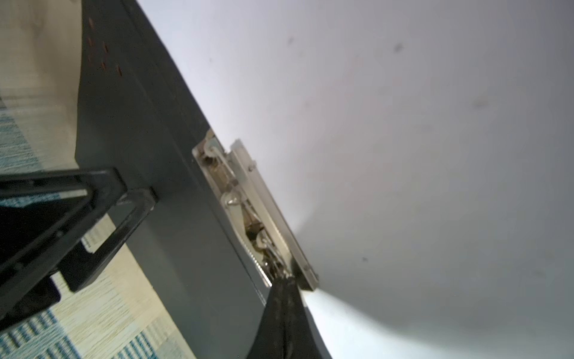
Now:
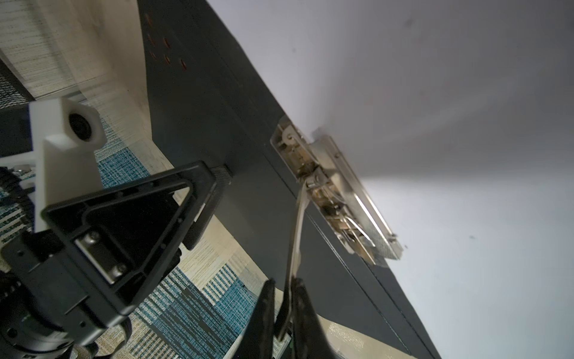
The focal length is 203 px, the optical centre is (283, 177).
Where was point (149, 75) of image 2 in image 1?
[82, 80]
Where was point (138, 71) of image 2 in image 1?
[72, 75]
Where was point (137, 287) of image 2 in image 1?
moved
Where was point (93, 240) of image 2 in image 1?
out of view
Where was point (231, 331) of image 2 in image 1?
out of view
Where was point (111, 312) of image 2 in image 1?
moved
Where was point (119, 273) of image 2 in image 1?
out of view
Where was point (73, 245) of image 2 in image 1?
out of view
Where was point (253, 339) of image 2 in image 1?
on the gripper
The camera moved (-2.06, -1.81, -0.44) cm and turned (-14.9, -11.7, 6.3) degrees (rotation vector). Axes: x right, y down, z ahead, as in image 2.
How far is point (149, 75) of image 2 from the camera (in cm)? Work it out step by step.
Match in image 1: (82, 80)
Lens distortion: small, but non-square pixels can throw off triangulation
Estimated depth: about 17.6 cm
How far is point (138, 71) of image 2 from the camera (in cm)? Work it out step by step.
Match in image 1: (72, 75)
Lens distortion: small, but non-square pixels can throw off triangulation
Estimated depth: about 18.6 cm
